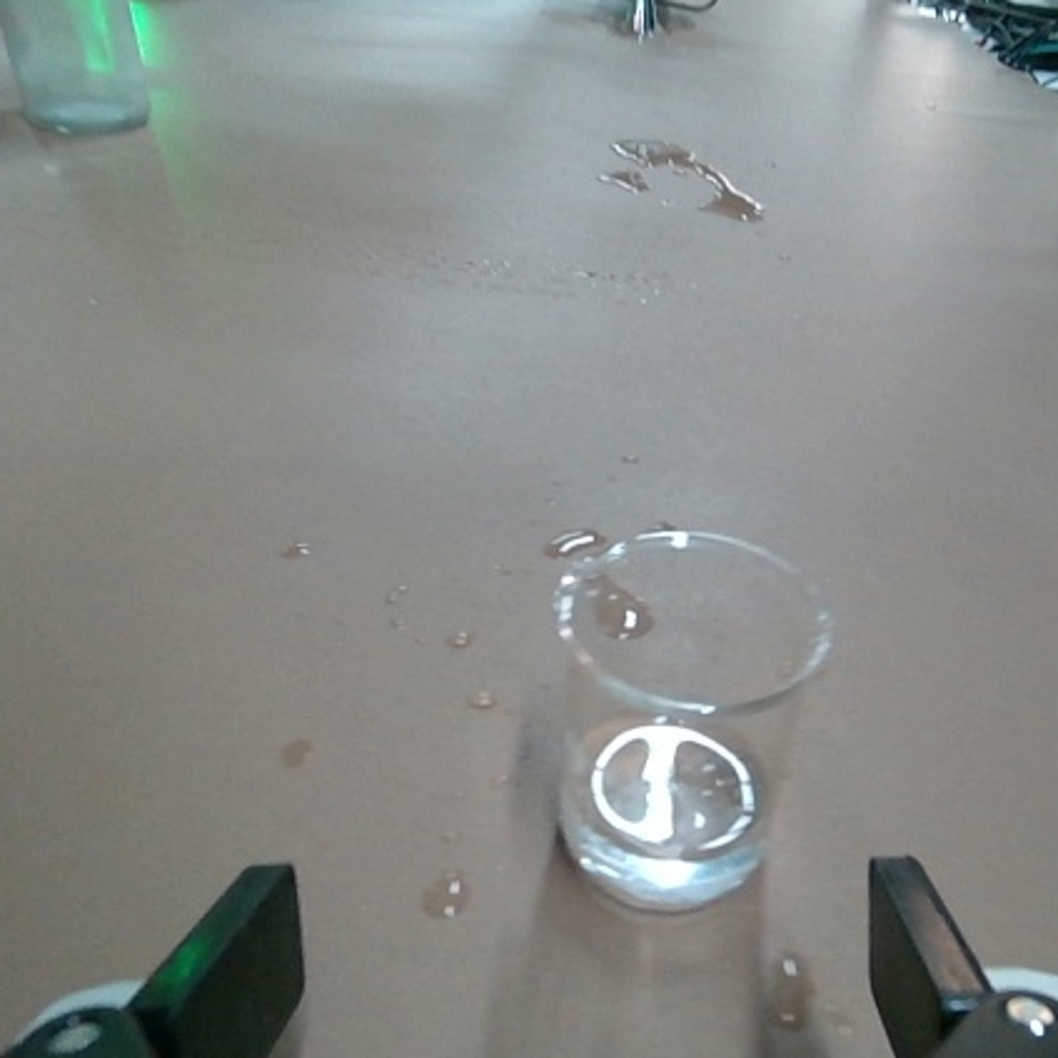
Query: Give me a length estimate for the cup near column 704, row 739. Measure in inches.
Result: 4 inches
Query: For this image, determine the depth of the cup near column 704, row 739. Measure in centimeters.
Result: 21 centimeters
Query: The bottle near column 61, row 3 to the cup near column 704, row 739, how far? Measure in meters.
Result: 0.61 meters
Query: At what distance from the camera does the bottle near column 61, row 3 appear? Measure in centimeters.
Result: 56 centimeters
